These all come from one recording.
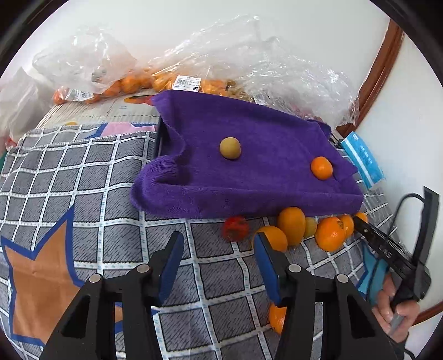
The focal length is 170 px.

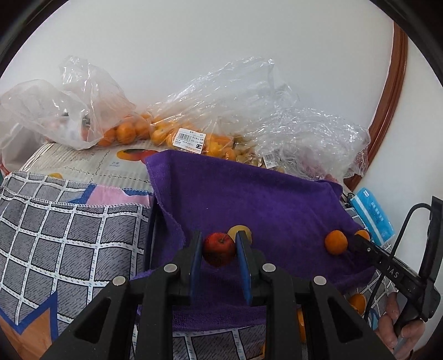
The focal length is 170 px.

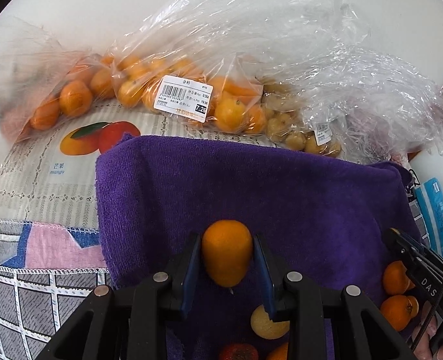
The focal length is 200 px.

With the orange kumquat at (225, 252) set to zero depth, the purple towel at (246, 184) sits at 55 mm.
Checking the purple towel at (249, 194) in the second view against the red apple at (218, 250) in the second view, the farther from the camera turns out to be the purple towel.
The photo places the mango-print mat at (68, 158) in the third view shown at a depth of 139 mm.
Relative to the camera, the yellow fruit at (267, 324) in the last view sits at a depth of 89 mm.
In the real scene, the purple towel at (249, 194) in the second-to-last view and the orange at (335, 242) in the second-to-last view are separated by 155 mm, point to point.
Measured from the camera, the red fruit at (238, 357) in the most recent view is 77 mm away.
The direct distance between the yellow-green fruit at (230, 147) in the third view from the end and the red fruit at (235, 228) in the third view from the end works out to 99 mm.
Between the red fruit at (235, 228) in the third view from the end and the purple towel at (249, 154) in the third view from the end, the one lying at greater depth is the purple towel.
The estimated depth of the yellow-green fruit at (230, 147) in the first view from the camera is 199 mm.
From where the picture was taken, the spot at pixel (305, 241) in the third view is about 150 mm away.
